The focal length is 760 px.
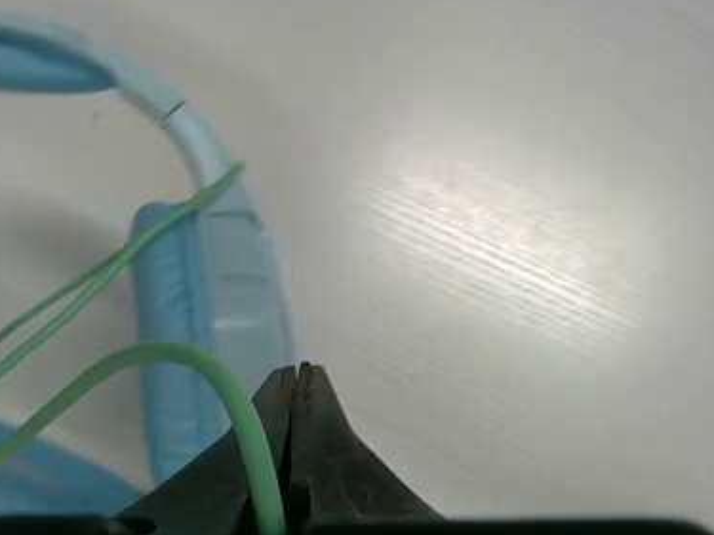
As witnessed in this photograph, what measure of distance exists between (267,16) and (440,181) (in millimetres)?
134

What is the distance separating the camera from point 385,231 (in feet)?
1.34

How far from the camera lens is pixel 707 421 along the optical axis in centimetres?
40.9

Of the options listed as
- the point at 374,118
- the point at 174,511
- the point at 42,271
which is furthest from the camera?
the point at 374,118

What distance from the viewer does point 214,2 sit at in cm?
42.0

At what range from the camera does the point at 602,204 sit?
0.42 m

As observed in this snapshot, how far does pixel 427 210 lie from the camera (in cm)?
41.2

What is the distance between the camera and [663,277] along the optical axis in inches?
16.51

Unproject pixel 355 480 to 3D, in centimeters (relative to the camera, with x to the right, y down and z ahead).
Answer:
(0.0, 2.5, 8.8)

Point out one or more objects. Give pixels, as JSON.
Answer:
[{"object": "thin green cable", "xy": [200, 360]}]

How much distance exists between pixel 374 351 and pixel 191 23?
8.13 inches

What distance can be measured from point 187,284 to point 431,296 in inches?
7.21

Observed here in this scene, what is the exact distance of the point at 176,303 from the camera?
25.0 cm

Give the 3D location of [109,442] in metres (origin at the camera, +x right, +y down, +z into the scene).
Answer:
(-0.127, 0.090, 0.378)

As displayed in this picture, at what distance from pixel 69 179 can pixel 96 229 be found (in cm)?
3.1

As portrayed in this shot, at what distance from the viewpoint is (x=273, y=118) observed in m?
0.41

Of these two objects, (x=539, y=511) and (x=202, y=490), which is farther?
(x=539, y=511)
